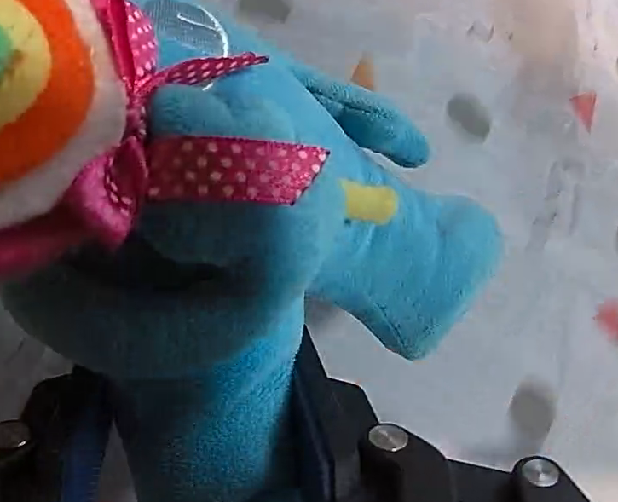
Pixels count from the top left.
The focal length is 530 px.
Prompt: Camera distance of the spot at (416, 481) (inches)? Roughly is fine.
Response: 3 inches

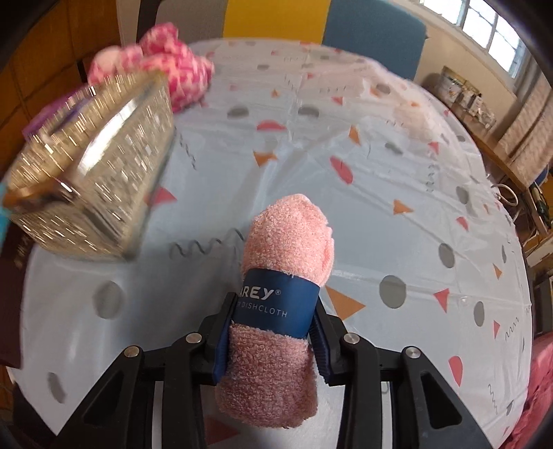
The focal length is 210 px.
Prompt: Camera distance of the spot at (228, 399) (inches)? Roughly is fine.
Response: 3 inches

